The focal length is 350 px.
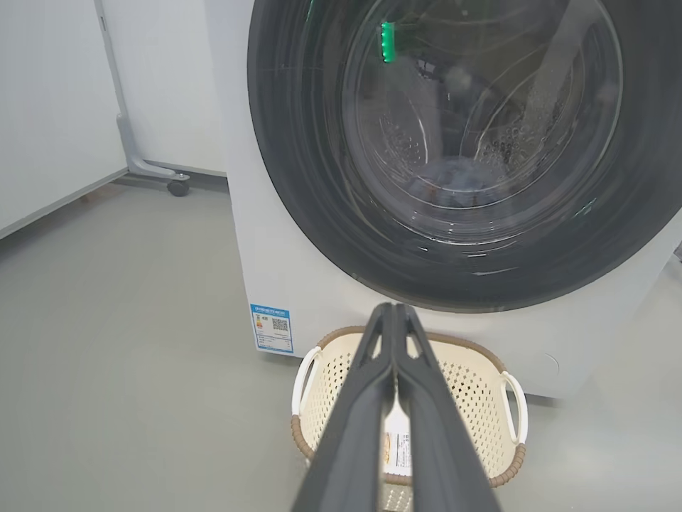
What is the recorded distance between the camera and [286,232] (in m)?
0.452

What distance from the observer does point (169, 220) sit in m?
0.958

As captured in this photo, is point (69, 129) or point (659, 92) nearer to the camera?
point (659, 92)

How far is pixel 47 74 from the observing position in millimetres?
764

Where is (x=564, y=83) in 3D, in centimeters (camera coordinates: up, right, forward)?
(16.8, 21.7, 30.4)

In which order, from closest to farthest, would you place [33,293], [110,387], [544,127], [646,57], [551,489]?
[646,57] → [544,127] → [551,489] → [110,387] → [33,293]

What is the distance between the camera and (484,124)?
1.180ft

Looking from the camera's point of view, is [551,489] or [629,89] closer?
[629,89]

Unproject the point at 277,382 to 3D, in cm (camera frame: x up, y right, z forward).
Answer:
(-20.6, -10.0, 58.2)

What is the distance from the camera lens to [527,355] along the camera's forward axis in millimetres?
499

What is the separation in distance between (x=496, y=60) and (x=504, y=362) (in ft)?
1.391

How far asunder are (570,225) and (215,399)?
54.9 cm

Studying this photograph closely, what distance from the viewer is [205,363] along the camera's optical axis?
2.002 feet

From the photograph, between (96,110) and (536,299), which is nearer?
(536,299)

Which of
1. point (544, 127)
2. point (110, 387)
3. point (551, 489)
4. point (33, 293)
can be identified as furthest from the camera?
point (33, 293)

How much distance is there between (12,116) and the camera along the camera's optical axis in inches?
28.58

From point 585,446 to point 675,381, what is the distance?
29.9 centimetres

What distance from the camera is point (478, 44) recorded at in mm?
314

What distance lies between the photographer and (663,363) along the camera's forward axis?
2.053ft

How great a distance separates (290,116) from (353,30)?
0.100 meters

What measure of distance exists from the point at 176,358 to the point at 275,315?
0.680 ft

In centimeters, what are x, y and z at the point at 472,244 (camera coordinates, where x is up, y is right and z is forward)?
(1.2, 15.9, 40.4)

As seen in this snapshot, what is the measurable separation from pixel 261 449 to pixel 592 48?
0.610 meters
